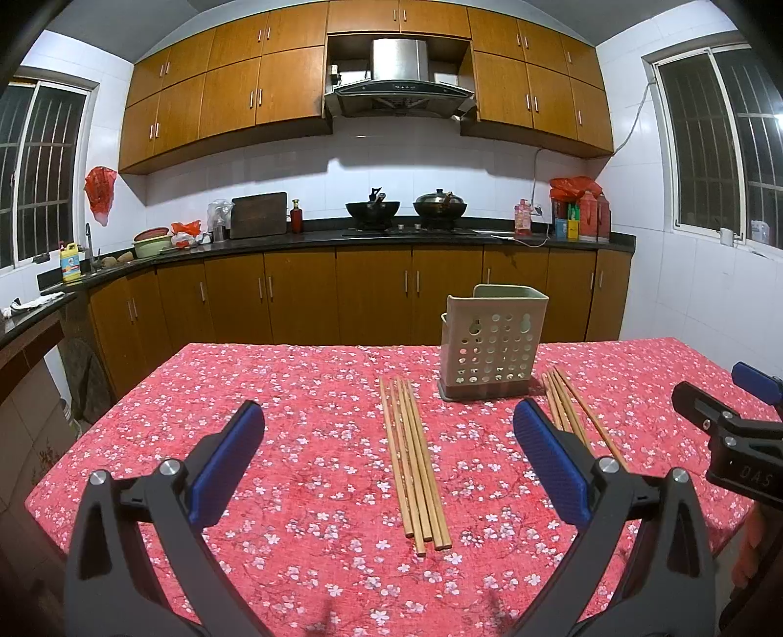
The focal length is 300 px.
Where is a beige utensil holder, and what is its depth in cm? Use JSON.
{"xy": [492, 343], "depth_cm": 36.3}
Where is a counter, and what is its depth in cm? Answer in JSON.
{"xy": [304, 401], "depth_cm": 38.7}
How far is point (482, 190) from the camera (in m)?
1.93
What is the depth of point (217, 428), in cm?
31.4
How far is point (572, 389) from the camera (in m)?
0.39
